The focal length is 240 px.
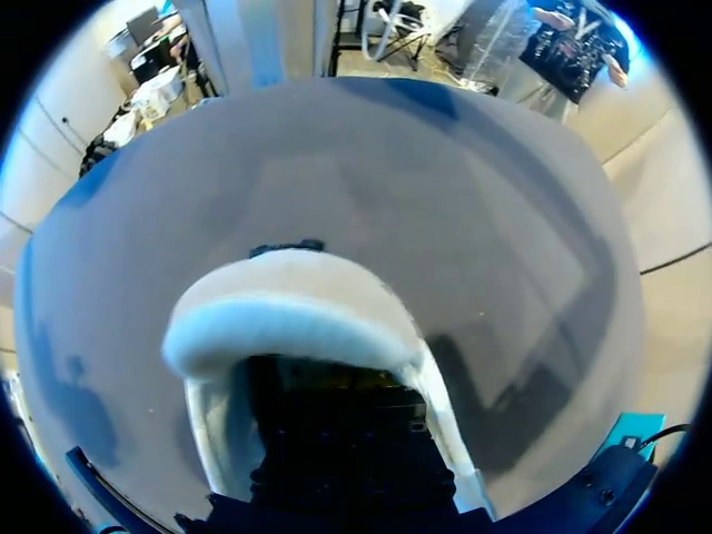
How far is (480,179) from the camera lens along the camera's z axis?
18.8cm

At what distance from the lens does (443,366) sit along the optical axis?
0.146 m

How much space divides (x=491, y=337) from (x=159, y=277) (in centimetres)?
25.9

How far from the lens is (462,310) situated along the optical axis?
0.513 feet

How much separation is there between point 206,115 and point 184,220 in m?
0.133

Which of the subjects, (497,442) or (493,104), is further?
(493,104)

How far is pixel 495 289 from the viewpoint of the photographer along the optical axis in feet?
0.537

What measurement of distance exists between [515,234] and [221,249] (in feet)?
0.808

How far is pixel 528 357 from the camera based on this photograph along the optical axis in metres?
0.155

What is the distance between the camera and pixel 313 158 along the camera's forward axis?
170 mm

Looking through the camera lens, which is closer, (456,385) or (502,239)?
(456,385)

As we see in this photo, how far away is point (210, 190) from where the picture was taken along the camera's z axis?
0.155 m

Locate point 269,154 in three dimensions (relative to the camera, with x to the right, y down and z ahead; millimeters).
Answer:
(-69, -97, 167)

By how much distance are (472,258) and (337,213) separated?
10.8cm

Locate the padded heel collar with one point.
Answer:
(288, 323)

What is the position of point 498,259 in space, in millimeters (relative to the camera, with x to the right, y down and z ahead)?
(122, -11, 170)

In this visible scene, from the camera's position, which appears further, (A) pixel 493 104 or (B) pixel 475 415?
(A) pixel 493 104

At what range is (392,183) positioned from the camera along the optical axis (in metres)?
0.173
